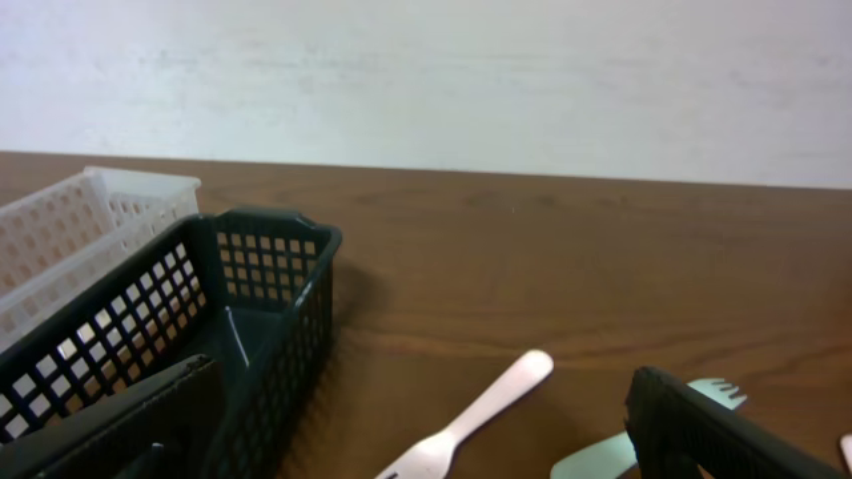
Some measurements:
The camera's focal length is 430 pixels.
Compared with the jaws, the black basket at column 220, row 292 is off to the left.
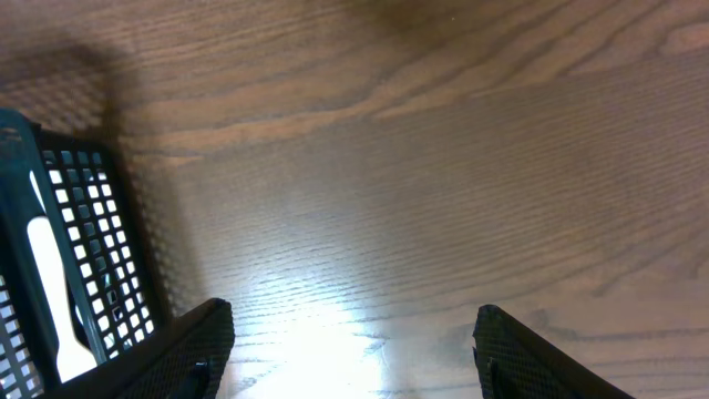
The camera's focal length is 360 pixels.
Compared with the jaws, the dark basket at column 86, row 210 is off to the left.
